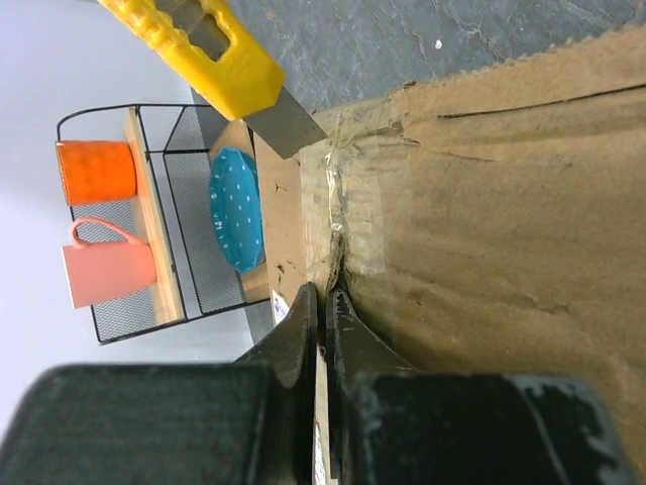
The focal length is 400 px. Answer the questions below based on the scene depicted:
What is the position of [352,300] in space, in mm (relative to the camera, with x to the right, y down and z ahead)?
(8, 19, 130)

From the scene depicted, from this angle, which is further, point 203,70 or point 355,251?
point 355,251

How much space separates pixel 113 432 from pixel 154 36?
0.292ft

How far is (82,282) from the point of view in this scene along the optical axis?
0.488 metres

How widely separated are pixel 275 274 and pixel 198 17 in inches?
4.65

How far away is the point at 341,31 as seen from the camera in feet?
1.346

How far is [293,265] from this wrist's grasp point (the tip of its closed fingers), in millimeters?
26

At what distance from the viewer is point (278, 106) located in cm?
11.3

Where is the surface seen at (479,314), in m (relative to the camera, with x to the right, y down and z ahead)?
(0.034, 0.016, 0.090)

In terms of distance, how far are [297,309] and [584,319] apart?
7.1 centimetres

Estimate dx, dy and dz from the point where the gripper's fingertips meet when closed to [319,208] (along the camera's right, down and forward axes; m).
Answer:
(-0.002, -0.031, -0.012)

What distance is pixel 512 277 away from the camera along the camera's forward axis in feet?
0.271

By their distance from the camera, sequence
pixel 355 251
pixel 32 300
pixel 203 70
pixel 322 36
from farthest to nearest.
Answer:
pixel 32 300, pixel 322 36, pixel 355 251, pixel 203 70

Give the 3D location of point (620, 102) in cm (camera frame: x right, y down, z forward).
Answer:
(4.7, -2.3, 6.3)

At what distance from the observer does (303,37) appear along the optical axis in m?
0.467

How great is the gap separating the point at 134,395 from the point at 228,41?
0.093m

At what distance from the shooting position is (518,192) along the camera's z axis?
79 mm

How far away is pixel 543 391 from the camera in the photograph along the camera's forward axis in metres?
0.033

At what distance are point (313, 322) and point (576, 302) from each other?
6.0 centimetres

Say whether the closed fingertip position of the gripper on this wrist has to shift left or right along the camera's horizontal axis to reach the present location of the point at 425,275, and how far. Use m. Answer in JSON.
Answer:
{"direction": "right", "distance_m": 0.027}

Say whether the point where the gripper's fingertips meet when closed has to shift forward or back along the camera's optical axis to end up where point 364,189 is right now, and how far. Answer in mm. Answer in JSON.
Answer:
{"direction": "back", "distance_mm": 32}

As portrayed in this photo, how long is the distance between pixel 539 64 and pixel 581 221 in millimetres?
30

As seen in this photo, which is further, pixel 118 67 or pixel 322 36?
pixel 118 67

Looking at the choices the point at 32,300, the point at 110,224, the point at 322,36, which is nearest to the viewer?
the point at 322,36

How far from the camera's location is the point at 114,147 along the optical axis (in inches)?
21.37

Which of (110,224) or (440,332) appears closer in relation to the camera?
(440,332)

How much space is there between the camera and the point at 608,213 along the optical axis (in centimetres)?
6.7
